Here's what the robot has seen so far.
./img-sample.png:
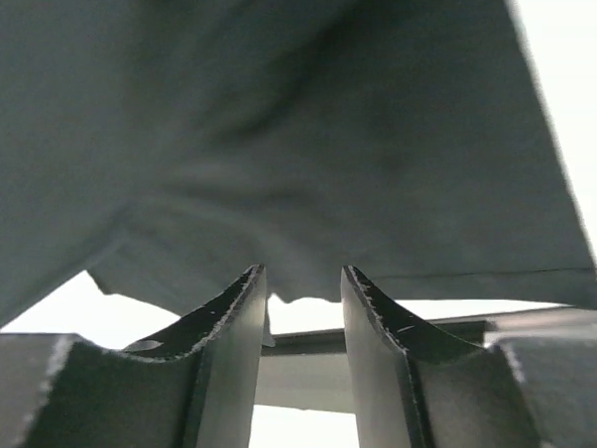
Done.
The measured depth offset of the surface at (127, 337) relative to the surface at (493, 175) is 0.376 metres.
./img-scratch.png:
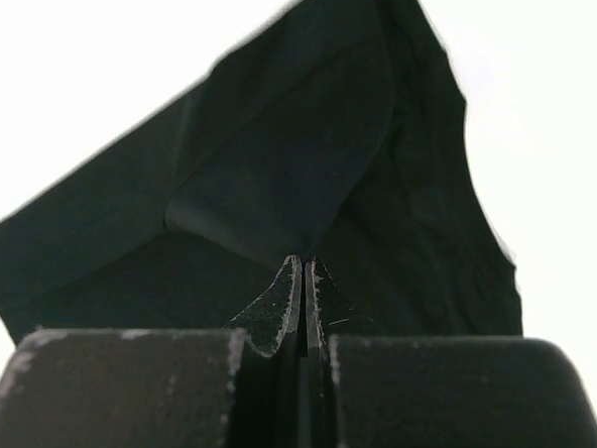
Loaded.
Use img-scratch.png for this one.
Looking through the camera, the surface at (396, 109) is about 0.302 metres away.
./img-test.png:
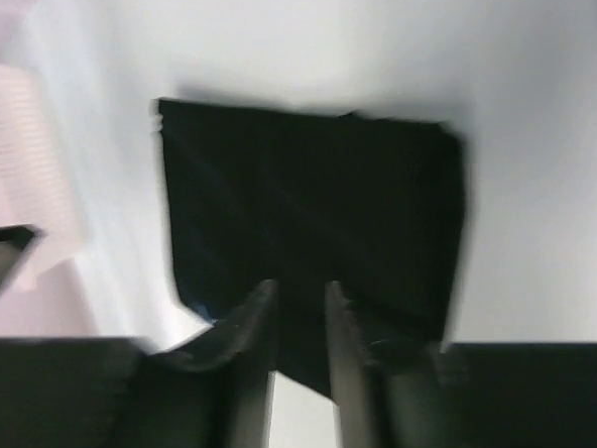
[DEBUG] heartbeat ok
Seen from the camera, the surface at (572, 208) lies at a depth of 0.190 metres.
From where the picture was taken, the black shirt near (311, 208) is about 0.280 metres away.
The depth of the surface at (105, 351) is 0.038 metres.
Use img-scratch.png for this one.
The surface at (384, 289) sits 0.334 metres from the camera.
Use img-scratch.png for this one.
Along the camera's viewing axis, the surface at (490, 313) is 0.319 metres out.
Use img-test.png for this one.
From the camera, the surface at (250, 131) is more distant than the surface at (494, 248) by 0.080 metres.
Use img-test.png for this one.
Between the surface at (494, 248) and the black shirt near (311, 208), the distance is 0.121 metres.
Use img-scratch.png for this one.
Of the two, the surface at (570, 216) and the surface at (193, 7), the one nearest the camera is the surface at (570, 216).
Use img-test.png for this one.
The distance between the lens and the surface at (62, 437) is 0.034 metres.
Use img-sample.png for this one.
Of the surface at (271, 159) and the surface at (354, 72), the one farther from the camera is the surface at (271, 159).
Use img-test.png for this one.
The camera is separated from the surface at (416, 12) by 0.210 metres.
